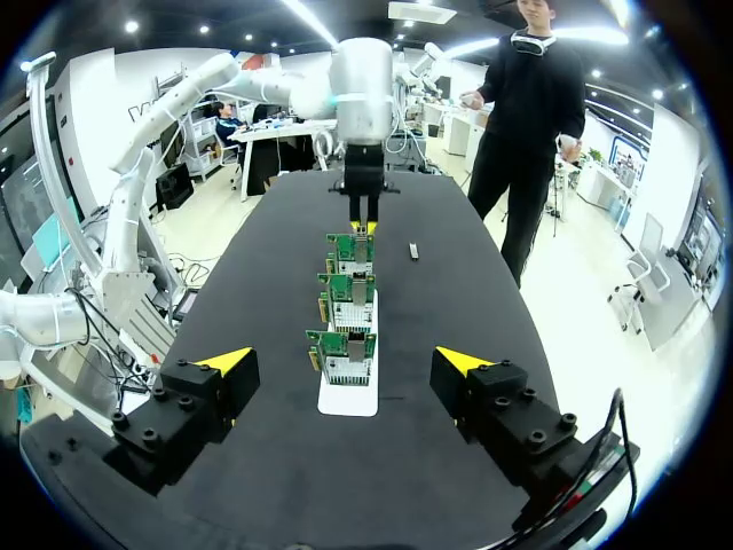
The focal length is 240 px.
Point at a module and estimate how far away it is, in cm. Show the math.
Pixel: (347, 300)
Opposite edges: (318, 302), (372, 302)
Size in pixels = 372 − 318 = 54 px
Physical size ≈ 6.8 cm
Distance = focal length × physical size / size in pixels = 240 × 6.8 / 54 = 30.2 cm
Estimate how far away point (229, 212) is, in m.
2.31
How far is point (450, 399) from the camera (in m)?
0.09
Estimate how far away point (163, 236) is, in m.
2.10
